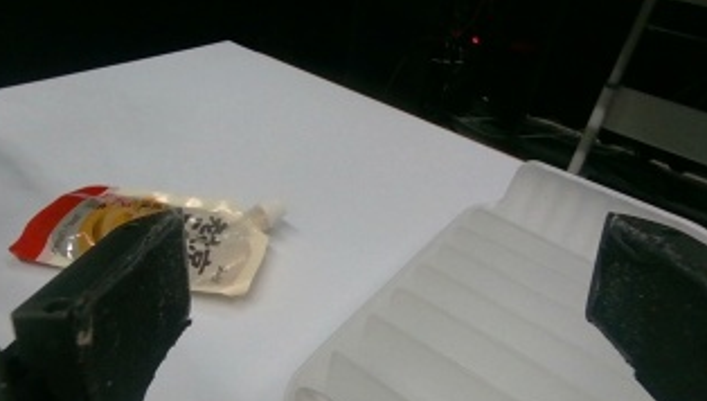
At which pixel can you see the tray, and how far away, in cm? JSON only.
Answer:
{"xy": [491, 361], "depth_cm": 25.2}

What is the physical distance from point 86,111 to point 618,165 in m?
1.952

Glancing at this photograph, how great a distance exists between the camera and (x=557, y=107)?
222.3cm

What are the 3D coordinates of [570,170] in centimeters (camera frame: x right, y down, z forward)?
(77.5, -10.8, 177.2)

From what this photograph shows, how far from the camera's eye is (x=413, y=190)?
1.487 ft

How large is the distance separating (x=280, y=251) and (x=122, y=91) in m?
0.325

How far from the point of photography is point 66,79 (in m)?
0.557

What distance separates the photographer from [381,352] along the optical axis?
246 mm

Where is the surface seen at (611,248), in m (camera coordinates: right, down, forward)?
(0.044, 0.008, 0.084)

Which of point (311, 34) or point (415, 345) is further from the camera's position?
point (311, 34)

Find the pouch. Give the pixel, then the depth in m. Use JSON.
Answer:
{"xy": [215, 248], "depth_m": 0.331}

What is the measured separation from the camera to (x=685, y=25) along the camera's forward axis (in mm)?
1728

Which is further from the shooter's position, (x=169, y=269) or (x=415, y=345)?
(x=415, y=345)

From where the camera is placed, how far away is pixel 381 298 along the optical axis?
0.856ft

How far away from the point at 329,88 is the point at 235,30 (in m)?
1.052

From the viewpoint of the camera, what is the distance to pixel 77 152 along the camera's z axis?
17.12 inches

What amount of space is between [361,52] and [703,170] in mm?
1359

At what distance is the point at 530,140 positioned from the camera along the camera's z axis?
2111mm
